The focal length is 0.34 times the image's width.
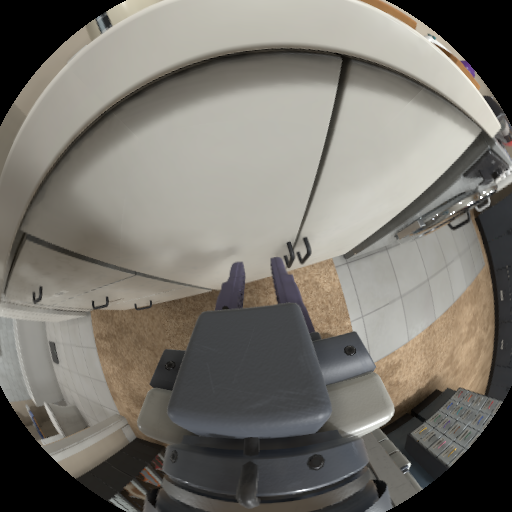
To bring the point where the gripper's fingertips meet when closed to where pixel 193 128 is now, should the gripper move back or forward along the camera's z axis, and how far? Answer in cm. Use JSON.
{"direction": "back", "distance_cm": 9.0}

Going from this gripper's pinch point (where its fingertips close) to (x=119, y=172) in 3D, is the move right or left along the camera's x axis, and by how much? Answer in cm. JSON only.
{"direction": "left", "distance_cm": 9.7}

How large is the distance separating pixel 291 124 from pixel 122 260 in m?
0.275

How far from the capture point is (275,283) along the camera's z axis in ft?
0.409

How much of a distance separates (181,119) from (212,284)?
0.559 meters

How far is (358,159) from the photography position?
0.135 m

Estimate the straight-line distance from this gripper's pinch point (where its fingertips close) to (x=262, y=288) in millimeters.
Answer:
693

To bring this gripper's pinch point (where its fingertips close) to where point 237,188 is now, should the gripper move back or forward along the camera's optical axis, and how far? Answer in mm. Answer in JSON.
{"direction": "back", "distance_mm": 20}

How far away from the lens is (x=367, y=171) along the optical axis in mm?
157

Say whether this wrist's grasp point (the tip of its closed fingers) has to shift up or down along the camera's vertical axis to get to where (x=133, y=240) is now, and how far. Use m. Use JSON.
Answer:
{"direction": "up", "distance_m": 0.030}

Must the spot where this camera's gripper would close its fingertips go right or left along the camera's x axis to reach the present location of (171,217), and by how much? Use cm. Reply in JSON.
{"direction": "left", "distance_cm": 8.8}

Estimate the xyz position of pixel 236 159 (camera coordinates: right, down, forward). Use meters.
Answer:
(-0.015, -0.072, 0.115)

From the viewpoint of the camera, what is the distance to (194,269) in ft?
1.173

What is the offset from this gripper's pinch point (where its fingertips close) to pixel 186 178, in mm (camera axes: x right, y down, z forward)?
(-56, -71, -51)

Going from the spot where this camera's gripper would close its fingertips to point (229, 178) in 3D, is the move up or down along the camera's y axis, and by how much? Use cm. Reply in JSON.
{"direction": "up", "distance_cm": 7.6}

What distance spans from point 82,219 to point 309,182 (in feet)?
0.764

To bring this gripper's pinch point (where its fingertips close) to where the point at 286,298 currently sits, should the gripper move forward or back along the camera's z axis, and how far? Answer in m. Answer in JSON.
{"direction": "back", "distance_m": 0.067}

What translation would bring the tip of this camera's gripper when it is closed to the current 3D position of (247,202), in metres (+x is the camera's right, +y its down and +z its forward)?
(-0.010, -0.067, 0.007)

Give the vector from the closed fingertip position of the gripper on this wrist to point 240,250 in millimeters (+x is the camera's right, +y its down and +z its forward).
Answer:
(-30, -21, 150)

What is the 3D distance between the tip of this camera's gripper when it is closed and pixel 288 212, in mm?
95
